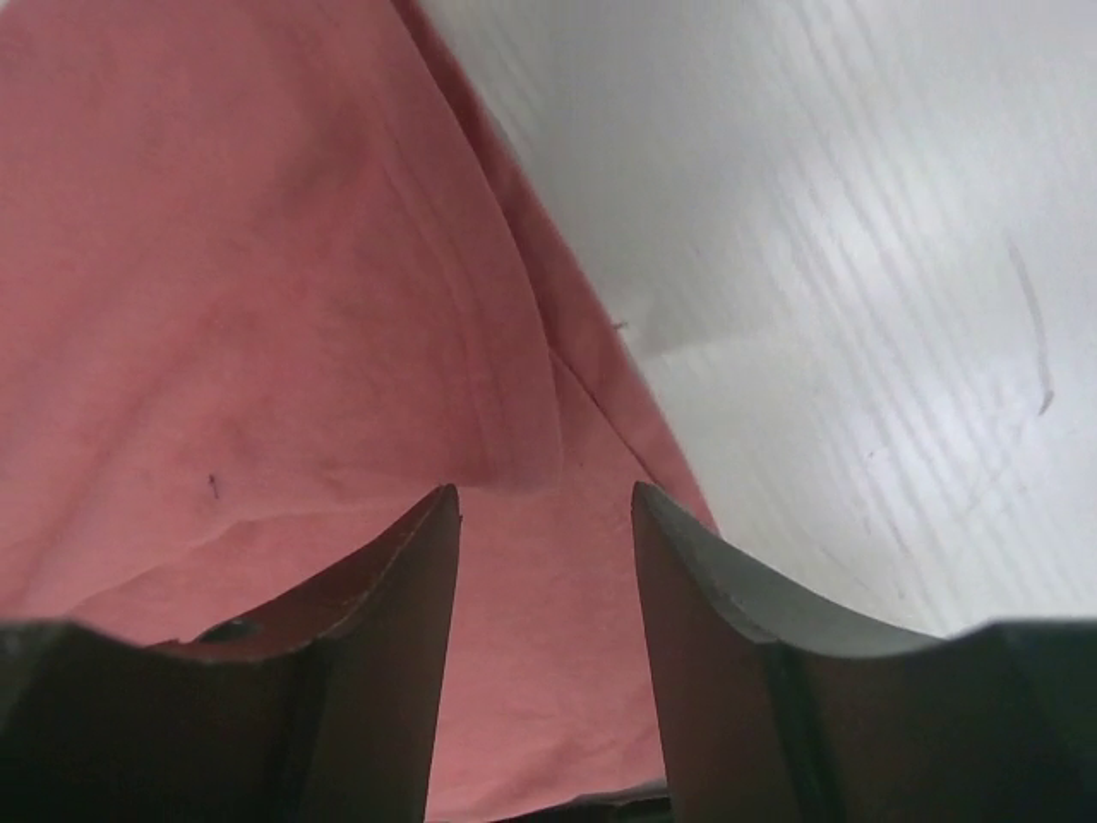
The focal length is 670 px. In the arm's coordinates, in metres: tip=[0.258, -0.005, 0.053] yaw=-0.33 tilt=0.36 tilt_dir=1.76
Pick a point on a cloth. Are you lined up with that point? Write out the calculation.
Cloth: at (295, 304)
Spot straight below the gripper: (573, 397)
Error right in the image ≈ -0.075 m
Error up in the image ≈ 0.024 m
Image right, in the arm's axes = (cos(yaw), sin(yaw)) = (cos(-0.33), sin(-0.33)) = (0.946, -0.324)
Image up, in the arm's axes = (-sin(yaw), cos(yaw)) = (0.324, 0.946)
Move = error right * image right + error up * image up = -0.075 * (0.946, -0.324) + 0.024 * (0.324, 0.946) = (-0.063, 0.047) m
New position = tip + move = (0.258, -0.005) + (-0.063, 0.047) = (0.195, 0.042) m
Distance to move = sqrt((-0.063)^2 + 0.047^2) = 0.079 m
Lined up (within 0.02 m)? 0.079 >= 0.02, so no
